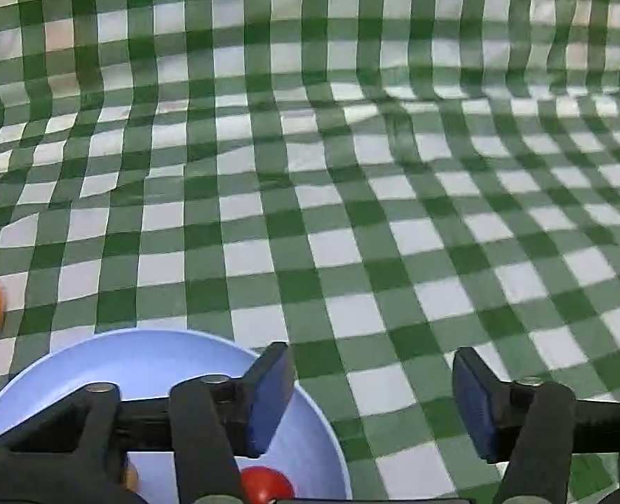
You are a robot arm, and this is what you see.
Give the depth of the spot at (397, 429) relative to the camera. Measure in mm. Approximately 273 mm.
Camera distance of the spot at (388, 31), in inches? It's roughly 21.5 in from the lens.
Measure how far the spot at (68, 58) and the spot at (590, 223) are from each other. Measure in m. About 0.540 m.
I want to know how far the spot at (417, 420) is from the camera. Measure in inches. Close to 10.9 in.
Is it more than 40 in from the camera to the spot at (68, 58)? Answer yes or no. no
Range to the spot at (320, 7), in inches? Close to 20.5 in.
